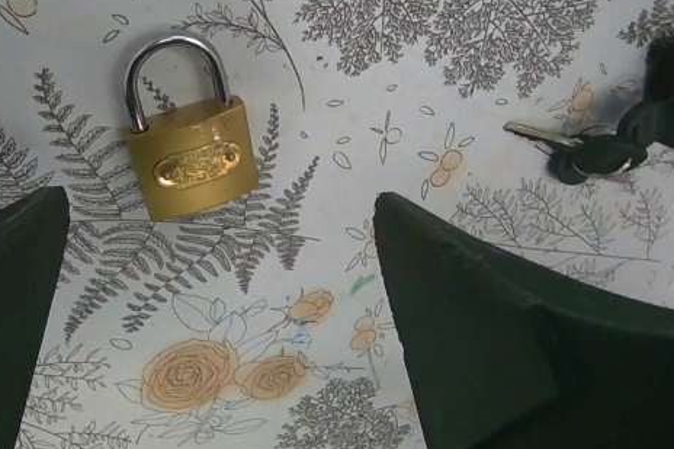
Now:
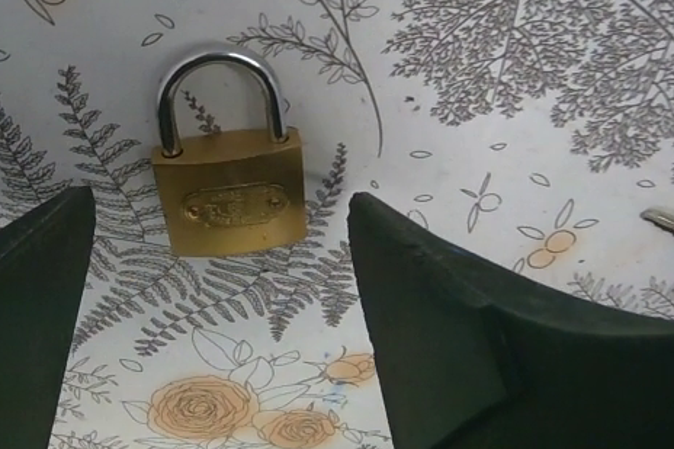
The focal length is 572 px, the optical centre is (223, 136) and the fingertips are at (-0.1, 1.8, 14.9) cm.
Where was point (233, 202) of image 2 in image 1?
[197, 162]
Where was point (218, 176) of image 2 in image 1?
[182, 142]
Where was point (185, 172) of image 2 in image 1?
[154, 143]
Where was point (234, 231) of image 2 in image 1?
[201, 189]
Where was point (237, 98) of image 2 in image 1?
[186, 76]
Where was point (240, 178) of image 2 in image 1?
[200, 141]
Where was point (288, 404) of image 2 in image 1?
[262, 354]
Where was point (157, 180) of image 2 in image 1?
[131, 155]
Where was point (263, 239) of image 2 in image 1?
[225, 192]
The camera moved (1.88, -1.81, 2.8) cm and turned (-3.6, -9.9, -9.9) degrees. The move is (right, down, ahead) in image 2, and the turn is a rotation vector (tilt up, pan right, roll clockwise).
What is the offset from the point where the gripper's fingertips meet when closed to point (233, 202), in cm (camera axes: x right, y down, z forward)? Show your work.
In image 1: (197, 162)
Lens distortion: small
Corrected for the turn = (197, 162) rotated by (3.6, 9.9, 9.9) degrees = (295, 130)
Parallax in y = 130 - 202 = -72 px
Pixels from centre = 130 - 136 = -6 px
Depth = (focal length × move down - pixels from centre × move ahead) / parallax = (572 × (-1.81) - (-6) × 2.8) / (-72) = (-1035.32 - (-16.8)) / (-72) = -1018.52 / (-72) = 14.1 cm
Right of the camera = (x - centre x) × depth / focal length = (233 - 223) × 14.1 / 572 = 0.2 cm
Down from the camera = (y - centre y) × depth / focal length = (202 - 136) × 14.1 / 572 = 1.6 cm
Offset = (right, down, depth) - fingertips = (0.2, 1.6, 14.1) - (-0.1, 1.8, 14.9) = (0.3, -0.2, -0.8) cm
Between the fingers? yes
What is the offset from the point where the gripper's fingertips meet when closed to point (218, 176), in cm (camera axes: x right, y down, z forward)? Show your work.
In image 1: (182, 142)
Lens distortion: small
Corrected for the turn = (182, 142) rotated by (3.6, 9.9, 9.9) degrees = (283, 107)
Parallax in y = 107 - 176 = -69 px
Pixels from centre = 107 - 136 = -29 px
Depth = (focal length × move down - pixels from centre × move ahead) / parallax = (572 × (-1.81) - (-29) × 2.8) / (-69) = (-1035.32 - (-81.2)) / (-69) = -954.12 / (-69) = 13.8 cm
Right of the camera = (x - centre x) × depth / focal length = (218 - 223) × 13.8 / 572 = -0.1 cm
Down from the camera = (y - centre y) × depth / focal length = (176 - 136) × 13.8 / 572 = 1.0 cm
Offset = (right, down, depth) - fingertips = (-0.1, 1.0, 13.8) - (-0.1, 1.8, 14.9) = (0.0, -0.8, -1.1) cm
Between the fingers? maybe
